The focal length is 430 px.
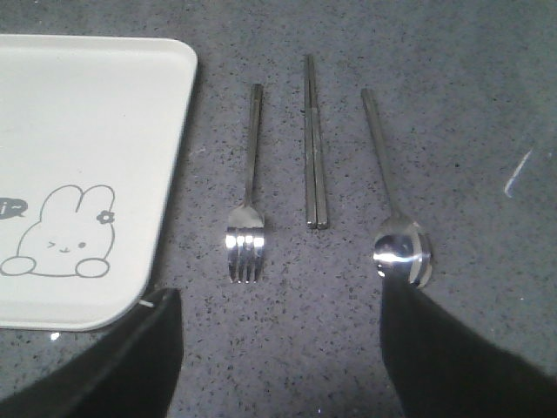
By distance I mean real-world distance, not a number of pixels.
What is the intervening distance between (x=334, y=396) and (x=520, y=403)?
18.1 cm

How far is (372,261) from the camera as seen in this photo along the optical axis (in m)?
0.272

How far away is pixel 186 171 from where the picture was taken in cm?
31.5

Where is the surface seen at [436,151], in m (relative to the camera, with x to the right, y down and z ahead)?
(0.121, -0.035, 0.325)

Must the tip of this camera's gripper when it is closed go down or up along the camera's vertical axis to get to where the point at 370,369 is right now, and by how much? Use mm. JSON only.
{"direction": "down", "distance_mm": 61}

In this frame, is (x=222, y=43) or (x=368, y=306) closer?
(x=368, y=306)

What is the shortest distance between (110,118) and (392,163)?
0.734 feet

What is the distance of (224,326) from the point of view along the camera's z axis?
24.9 cm

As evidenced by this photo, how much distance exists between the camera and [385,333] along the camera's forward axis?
11.5cm

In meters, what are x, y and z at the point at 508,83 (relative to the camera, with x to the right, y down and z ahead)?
(0.199, -0.099, 0.370)

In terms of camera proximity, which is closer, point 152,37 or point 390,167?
point 390,167

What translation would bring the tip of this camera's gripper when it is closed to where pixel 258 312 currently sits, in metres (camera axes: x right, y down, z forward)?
(-0.013, 0.035, 0.137)

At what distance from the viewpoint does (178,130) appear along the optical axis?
1.068ft

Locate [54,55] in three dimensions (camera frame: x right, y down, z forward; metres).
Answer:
(-0.201, -0.130, 0.392)

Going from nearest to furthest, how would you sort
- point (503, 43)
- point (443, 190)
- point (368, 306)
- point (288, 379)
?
point (288, 379) → point (368, 306) → point (443, 190) → point (503, 43)

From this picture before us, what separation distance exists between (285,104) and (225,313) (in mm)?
183

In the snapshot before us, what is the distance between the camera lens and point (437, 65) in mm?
384

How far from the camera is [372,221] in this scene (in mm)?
290

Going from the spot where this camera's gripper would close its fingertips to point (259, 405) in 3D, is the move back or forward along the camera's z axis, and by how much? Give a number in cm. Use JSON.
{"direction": "forward", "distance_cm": 10.9}

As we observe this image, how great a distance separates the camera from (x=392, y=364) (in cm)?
10.9

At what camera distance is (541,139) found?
1.089ft

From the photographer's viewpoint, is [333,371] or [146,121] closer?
[333,371]

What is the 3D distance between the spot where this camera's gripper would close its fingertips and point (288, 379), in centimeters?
13.3

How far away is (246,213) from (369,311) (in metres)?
0.098

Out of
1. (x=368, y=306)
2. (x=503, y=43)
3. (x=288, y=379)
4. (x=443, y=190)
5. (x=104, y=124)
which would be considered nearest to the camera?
(x=288, y=379)

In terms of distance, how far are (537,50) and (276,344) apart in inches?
14.09

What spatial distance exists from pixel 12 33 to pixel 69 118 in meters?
0.146
